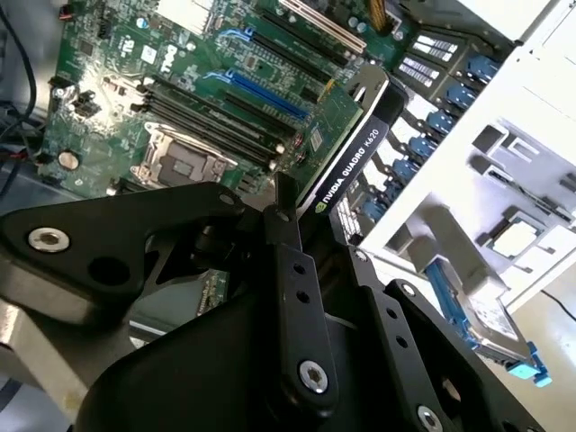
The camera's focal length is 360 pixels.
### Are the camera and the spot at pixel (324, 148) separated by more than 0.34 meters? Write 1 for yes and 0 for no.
0

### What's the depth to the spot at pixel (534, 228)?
0.443 meters

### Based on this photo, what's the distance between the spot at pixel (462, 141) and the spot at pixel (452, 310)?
0.228 meters

